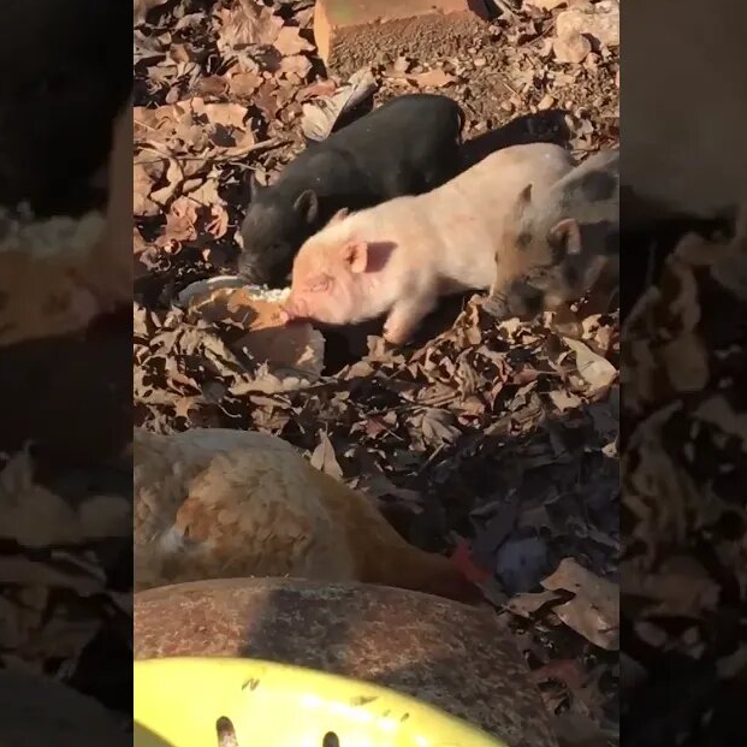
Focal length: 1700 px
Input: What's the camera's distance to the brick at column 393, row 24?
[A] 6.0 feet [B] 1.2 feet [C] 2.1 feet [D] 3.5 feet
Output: [A]
